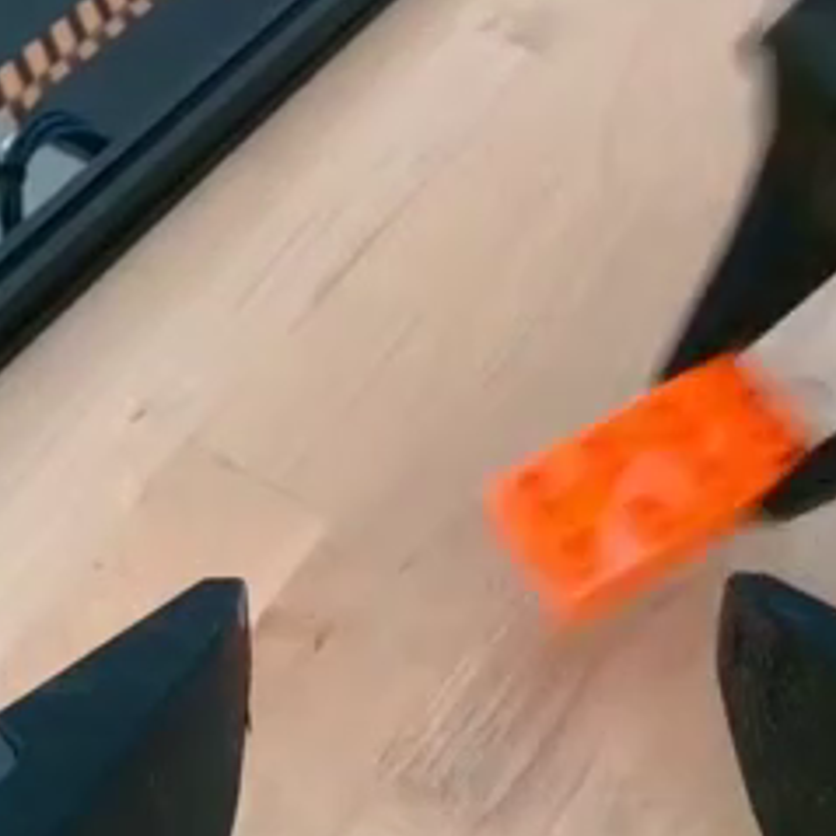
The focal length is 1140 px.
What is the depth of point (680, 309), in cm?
32.4
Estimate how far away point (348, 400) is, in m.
0.313
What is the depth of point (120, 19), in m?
1.794
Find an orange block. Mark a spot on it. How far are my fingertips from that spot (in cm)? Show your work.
Where the fingertips would meet: at (485, 645), depth ≈ 11.0 cm
Orange block: at (624, 501), depth ≈ 23.4 cm
Ahead = object depth - fingertip depth = 23.4 - 11.0 = 12.4 cm
Right of the fingertips ≈ 4.0 cm
Down from the fingertips ≈ -0.8 cm
Total distance = √(ahead² + right² + down²) = √(12.4² + 4.0² + (-0.8)²) = 13.1 cm
